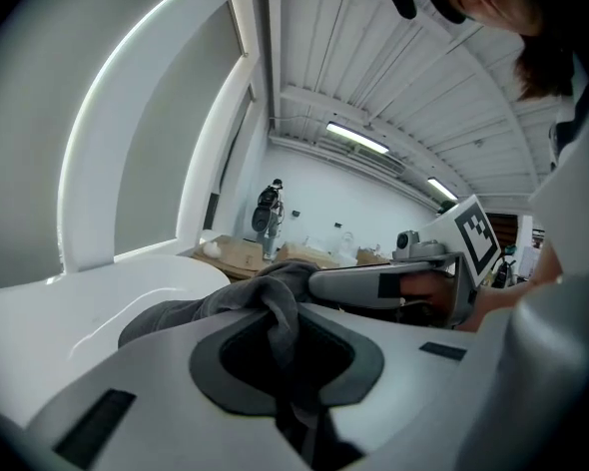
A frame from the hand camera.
State how much farther from the camera the point at [251, 204] is than the cloth located at [265, 302].
3.02 m.
State how much farther from the camera the point at [353, 256] is than the point at [397, 139].
1.78 m.
State how much farther from the camera the point at [244, 192] is than the point at [234, 201].
0.37 m.
State how much farther from the camera the point at [363, 119] is than the point at [189, 182].
0.77 m.
what is distance between the cloth located at [265, 302] and the point at [353, 256]
4.03 m.
how far the point at [244, 192] from the point at [397, 139]
2.78 m.
